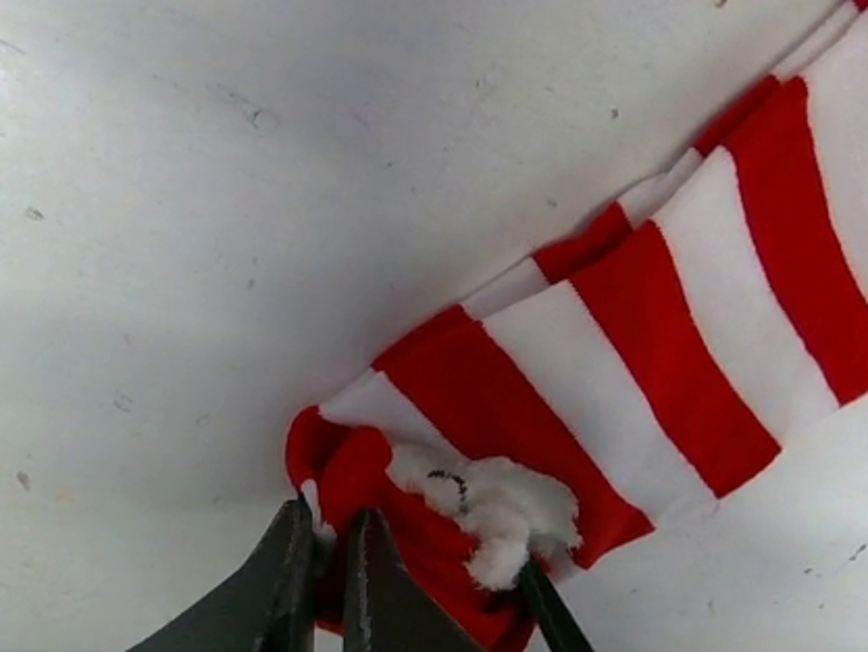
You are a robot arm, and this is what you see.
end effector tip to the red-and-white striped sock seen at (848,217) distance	4 in.
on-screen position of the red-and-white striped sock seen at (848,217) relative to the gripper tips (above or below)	Above.
